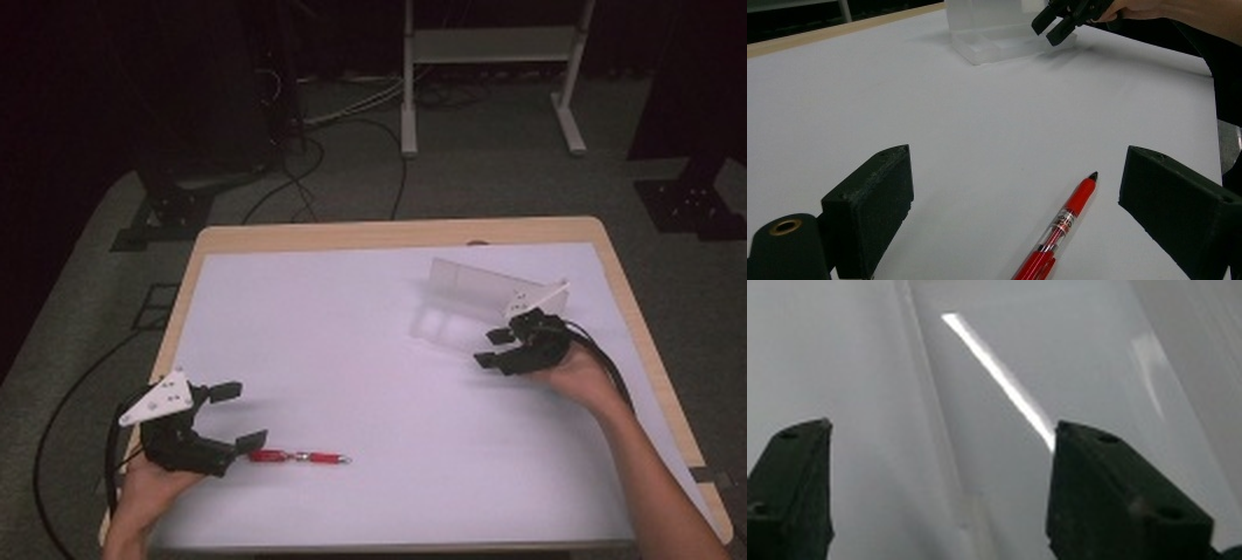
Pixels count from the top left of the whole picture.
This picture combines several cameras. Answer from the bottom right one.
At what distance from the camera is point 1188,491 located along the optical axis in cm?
15.0

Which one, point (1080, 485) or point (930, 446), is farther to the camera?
point (930, 446)

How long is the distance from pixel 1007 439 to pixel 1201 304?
74 mm

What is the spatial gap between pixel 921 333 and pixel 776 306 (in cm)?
4.3

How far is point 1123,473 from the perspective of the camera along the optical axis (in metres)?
0.08

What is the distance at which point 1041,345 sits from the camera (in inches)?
6.42

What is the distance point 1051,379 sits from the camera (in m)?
0.16

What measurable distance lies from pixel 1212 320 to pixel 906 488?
0.10 metres

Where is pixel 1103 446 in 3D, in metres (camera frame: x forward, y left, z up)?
(0.092, -0.016, -0.004)

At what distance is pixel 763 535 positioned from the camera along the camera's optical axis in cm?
6.7

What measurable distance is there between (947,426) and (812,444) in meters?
0.06

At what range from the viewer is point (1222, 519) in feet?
0.49

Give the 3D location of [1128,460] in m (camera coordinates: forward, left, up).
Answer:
(0.088, -0.019, -0.006)

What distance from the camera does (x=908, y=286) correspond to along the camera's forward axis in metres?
0.16

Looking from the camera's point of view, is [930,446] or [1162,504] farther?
[930,446]

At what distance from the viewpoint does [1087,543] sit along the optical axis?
0.09m

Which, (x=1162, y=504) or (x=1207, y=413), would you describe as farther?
(x=1207, y=413)
